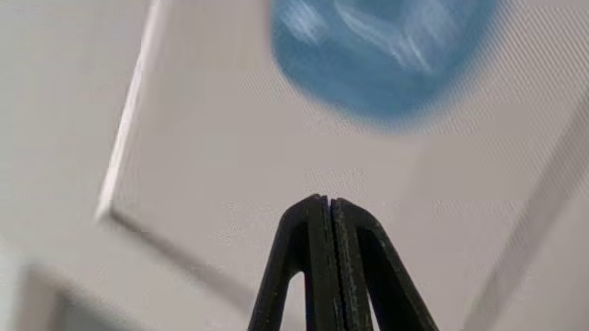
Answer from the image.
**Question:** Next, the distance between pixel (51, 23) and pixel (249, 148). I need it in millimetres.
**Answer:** 131 millimeters

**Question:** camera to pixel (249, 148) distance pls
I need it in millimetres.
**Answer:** 327 millimeters

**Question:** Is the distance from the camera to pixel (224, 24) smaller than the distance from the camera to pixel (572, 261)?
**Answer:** No

